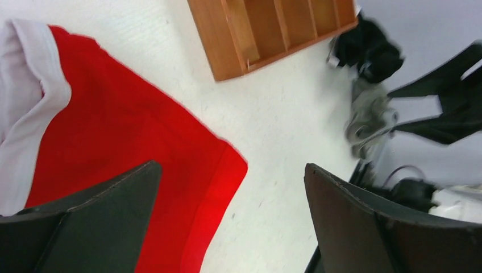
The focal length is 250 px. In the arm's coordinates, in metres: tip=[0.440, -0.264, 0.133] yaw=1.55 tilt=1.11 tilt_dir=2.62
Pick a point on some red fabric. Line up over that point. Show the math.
Red fabric: at (123, 126)
Spot straight below the gripper: (148, 158)
Error right in the picture ≈ -0.025 m
Error up in the picture ≈ 0.028 m
Picture right, in the arm's axes = (cos(yaw), sin(yaw)) = (cos(1.55), sin(1.55)) = (0.021, 1.000)
Picture up, in the arm's axes = (-sin(yaw), cos(yaw)) = (-1.000, 0.021)
Move = error right * picture right + error up * picture up = -0.025 * (0.021, 1.000) + 0.028 * (-1.000, 0.021) = (-0.029, -0.024) m
New position = tip + move = (0.440, -0.264) + (-0.029, -0.024) = (0.411, -0.288) m
Length of the move = sqrt((-0.029)^2 + (-0.024)^2) = 0.038 m
Lined up before the move (within 0.02 m)? 0.038 >= 0.02, so no
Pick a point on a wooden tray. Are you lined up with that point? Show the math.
Wooden tray: at (253, 30)
Spot straight below the gripper: (148, 158)
Error right in the picture ≈ 0.136 m
Error up in the picture ≈ 0.165 m
Picture right, in the arm's axes = (cos(yaw), sin(yaw)) = (cos(1.55), sin(1.55)) = (0.021, 1.000)
Picture up, in the arm's axes = (-sin(yaw), cos(yaw)) = (-1.000, 0.021)
Move = error right * picture right + error up * picture up = 0.136 * (0.021, 1.000) + 0.165 * (-1.000, 0.021) = (-0.162, 0.139) m
New position = tip + move = (0.440, -0.264) + (-0.162, 0.139) = (0.278, -0.125) m
Length of the move = sqrt((-0.162)^2 + 0.139^2) = 0.213 m
Lined up (within 0.02 m)? 0.213 >= 0.02, so no
